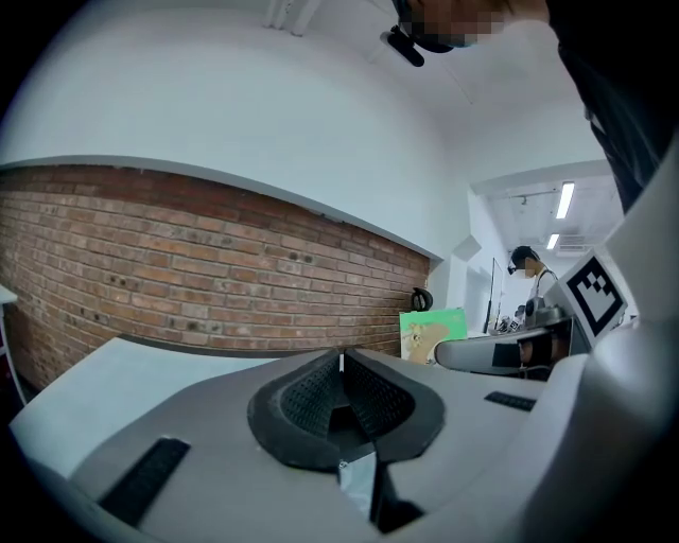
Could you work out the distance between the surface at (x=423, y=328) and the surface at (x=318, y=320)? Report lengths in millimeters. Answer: I'd say 662 millimeters.
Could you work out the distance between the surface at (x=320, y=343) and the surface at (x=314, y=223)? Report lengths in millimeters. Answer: I'd say 595 millimeters.
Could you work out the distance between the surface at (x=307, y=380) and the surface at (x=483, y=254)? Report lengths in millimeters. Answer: I'd say 2772 millimeters.
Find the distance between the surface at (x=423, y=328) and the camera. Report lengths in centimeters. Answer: About 15.4 centimeters.
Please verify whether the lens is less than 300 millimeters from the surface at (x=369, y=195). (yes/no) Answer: No
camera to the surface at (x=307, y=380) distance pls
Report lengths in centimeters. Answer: About 7.0 centimeters.
